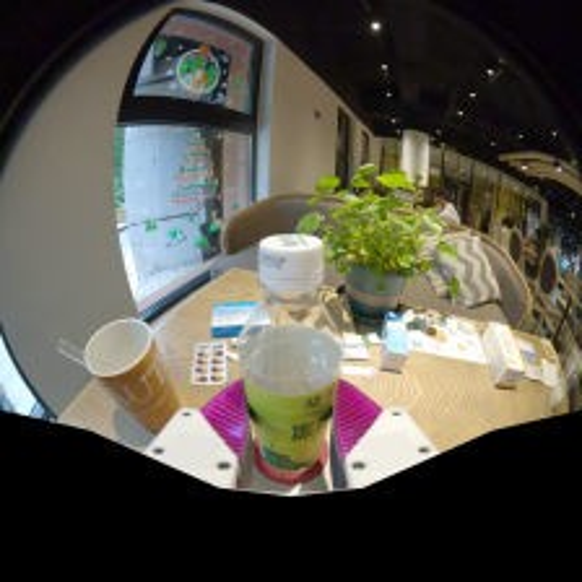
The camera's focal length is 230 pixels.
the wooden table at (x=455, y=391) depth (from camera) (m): 0.272
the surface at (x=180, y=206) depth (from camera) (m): 1.068
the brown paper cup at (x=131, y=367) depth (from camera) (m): 0.152
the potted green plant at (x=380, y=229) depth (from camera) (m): 0.349
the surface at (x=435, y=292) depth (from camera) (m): 1.015
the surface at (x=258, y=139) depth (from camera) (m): 1.453
